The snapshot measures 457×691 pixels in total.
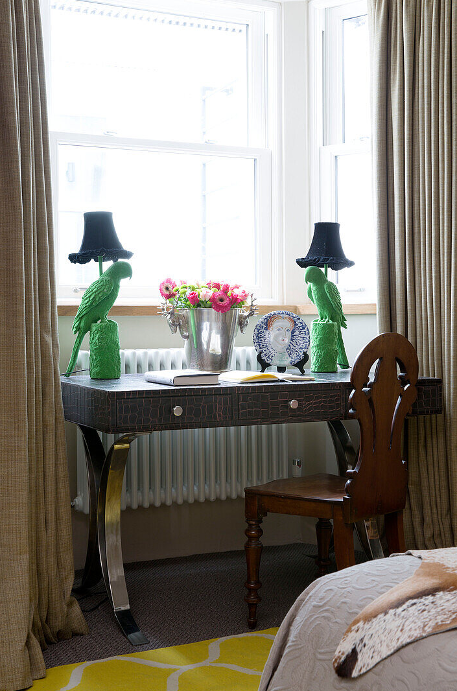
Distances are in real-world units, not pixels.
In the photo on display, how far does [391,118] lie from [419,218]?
0.42 m

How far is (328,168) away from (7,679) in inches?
91.5

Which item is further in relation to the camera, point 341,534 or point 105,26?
point 105,26

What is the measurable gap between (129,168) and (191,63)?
54 centimetres

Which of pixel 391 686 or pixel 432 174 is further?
pixel 432 174

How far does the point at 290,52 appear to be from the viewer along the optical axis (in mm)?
3037

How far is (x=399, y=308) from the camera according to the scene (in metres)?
2.63

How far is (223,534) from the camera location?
2.95m

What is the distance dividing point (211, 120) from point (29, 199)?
125 centimetres

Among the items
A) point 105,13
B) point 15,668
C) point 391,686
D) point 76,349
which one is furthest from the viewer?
point 105,13

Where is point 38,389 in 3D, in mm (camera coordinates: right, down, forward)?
(-558, 130, 2042)

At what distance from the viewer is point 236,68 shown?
121 inches

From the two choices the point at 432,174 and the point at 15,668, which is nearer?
the point at 15,668

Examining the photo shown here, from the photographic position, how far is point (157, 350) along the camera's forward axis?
2685mm

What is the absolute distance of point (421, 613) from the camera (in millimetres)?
903

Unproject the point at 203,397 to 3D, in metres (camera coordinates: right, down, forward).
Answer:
(-0.07, 0.15, 2.04)

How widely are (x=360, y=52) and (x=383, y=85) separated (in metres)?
0.50

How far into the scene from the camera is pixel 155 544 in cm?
282

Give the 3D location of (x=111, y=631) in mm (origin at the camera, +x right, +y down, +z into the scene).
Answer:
(-359, 881, 2140)

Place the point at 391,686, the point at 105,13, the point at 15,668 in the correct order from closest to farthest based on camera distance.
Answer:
the point at 391,686
the point at 15,668
the point at 105,13

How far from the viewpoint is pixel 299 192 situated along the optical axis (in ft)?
10.1

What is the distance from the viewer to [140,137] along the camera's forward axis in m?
2.89

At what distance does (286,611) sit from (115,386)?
36.9 inches
